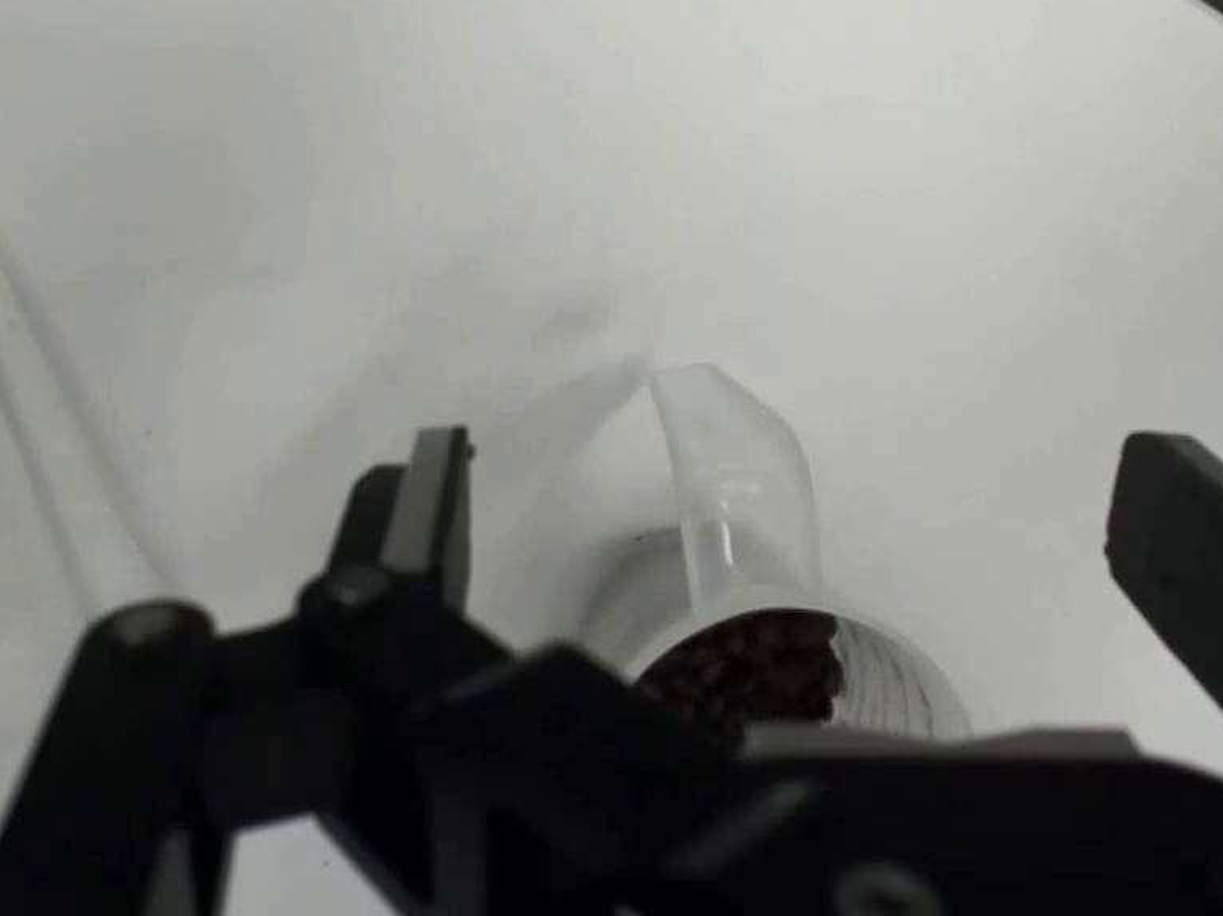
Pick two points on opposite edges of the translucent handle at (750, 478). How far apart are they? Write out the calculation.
Real size ≈ 3.6 cm
Opposite edges: (678, 492), (807, 468)
Size in the image = sqrt((807 - 678)^2 + (492 - 468)^2) = 131 px
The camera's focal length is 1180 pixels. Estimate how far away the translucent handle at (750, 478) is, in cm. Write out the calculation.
Distance from the camera = focal length * real size / size in the image = 1180 * 3.6 / 131 = 32.4 cm
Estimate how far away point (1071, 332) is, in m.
0.320
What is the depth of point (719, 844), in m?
0.078
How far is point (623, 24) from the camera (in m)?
0.306
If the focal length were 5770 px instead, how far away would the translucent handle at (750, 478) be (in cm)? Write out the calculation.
Distance from the camera = focal length * real size / size in the image = 5770 * 3.6 / 131 = 158.6 cm
